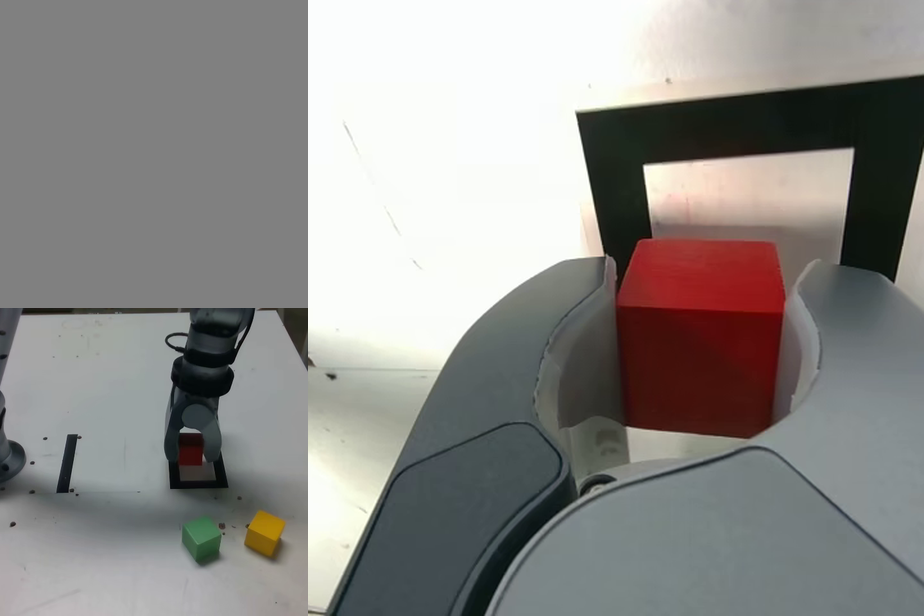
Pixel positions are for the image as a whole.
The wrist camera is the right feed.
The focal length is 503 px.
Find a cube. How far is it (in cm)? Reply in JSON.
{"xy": [700, 335], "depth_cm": 11.5}
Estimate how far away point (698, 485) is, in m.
0.06
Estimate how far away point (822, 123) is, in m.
0.14
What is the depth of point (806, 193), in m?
0.15
